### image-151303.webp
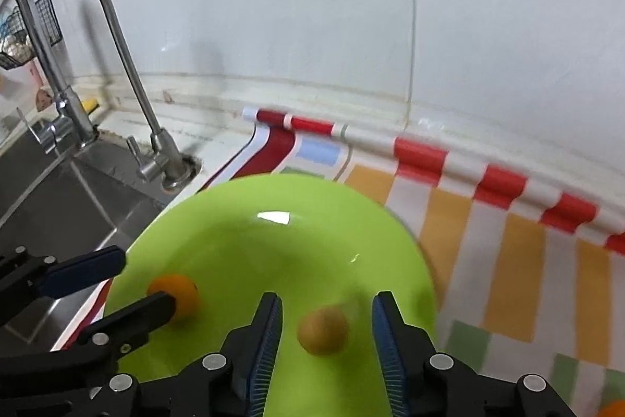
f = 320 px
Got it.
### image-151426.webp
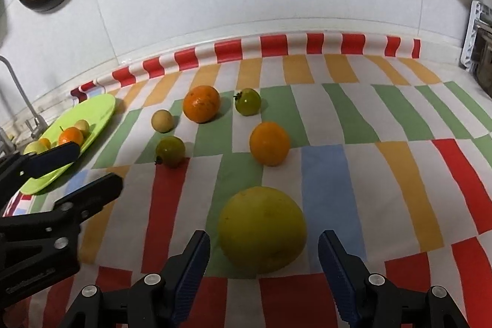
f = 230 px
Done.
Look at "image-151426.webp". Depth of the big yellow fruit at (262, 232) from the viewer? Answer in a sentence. I'd estimate 0.107 m.
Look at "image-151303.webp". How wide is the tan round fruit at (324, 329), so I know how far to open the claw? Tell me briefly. Close to 0.029 m.
